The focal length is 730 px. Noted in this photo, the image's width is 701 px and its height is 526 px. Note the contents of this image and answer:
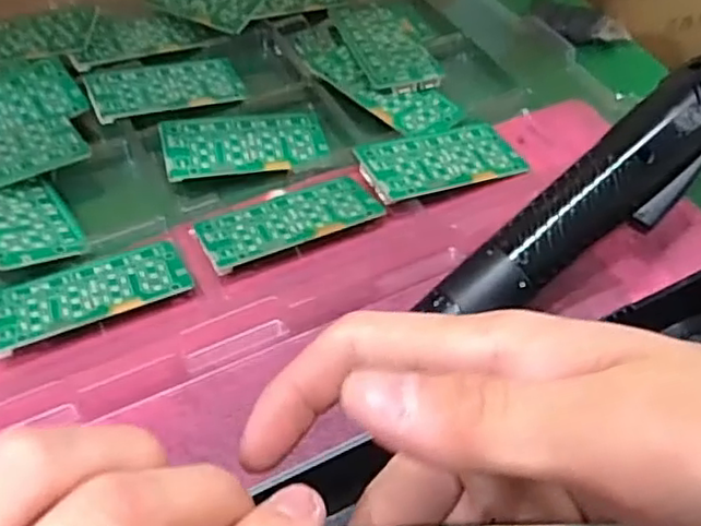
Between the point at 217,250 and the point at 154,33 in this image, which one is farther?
the point at 154,33

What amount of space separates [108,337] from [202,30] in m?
0.26

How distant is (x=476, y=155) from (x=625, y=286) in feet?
0.36

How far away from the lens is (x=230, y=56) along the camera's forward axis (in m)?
0.49

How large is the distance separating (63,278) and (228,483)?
0.25m

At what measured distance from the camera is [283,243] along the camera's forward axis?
14.66 inches

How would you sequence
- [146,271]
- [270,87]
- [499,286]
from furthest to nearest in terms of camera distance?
1. [270,87]
2. [146,271]
3. [499,286]

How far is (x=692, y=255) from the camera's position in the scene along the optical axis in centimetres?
38.6

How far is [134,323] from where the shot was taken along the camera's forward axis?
1.156 ft

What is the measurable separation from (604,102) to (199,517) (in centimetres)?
39.4

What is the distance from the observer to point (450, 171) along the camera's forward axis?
0.41m

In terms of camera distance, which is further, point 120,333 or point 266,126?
point 266,126

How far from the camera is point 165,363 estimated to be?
1.107ft

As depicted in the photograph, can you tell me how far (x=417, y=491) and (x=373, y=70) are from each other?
32.8cm

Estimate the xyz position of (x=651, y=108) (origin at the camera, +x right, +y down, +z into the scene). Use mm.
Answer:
(137, -70, 332)

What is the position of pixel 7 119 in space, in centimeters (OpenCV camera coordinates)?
(-20.4, -8.5, 43.3)

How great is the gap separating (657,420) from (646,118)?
0.23 m

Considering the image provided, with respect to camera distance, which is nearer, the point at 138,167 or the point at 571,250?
the point at 571,250

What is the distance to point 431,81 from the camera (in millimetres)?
459

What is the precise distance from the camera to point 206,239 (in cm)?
37.9

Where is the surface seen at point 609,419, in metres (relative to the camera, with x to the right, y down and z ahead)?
(0.049, 0.030, 0.139)

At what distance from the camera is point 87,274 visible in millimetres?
369

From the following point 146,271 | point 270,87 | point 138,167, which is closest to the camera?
point 146,271
